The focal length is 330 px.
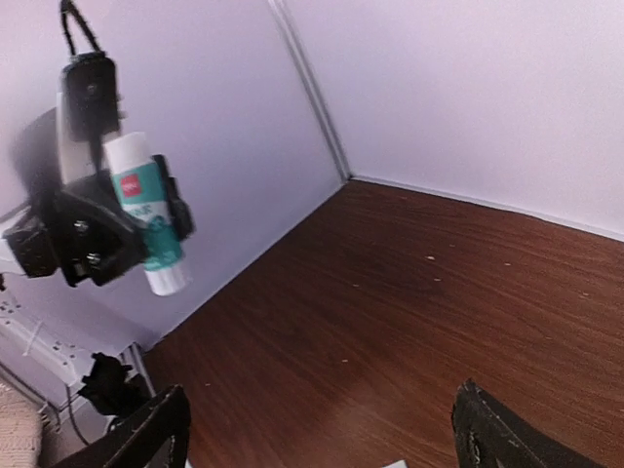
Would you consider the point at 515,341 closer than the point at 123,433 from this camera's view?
No

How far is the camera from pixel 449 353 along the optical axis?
409 mm

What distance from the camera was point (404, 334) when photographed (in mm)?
463

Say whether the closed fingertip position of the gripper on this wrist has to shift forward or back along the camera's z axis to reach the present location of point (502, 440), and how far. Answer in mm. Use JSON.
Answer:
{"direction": "back", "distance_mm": 31}

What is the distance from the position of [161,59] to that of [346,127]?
1.587 feet

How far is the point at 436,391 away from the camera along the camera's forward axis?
373mm

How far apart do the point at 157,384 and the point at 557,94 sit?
2.868 ft

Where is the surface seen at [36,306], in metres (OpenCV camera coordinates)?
(-0.594, 0.158, 0.513)

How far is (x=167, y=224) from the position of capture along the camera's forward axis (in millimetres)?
147

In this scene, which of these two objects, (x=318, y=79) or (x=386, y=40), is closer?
(x=386, y=40)

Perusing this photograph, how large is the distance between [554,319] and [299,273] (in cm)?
47.3

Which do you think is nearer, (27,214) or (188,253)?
(27,214)

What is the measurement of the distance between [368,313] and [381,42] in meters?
0.52

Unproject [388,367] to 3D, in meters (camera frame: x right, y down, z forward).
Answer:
(0.101, 0.189, 0.431)

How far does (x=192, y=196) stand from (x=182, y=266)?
0.57 m

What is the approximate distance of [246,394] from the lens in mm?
474

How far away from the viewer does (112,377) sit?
0.43 metres

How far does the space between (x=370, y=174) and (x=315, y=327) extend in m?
0.48

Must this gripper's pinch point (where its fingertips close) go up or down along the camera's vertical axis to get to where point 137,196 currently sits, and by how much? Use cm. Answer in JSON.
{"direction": "up", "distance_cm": 7.1}

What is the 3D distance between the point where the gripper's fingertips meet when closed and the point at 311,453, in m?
0.36

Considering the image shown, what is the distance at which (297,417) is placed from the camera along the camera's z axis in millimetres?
414

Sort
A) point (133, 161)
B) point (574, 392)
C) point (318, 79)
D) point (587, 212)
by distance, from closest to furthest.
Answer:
point (133, 161) → point (574, 392) → point (587, 212) → point (318, 79)

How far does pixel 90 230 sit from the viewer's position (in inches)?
6.42

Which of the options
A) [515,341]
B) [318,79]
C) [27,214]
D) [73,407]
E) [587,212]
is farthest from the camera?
[318,79]

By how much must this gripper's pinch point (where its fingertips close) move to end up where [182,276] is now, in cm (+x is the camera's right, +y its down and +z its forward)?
(-6.9, -3.2, 6.4)

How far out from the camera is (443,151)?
64.9cm

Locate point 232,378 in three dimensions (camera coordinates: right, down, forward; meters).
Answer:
(-0.141, 0.247, 0.507)
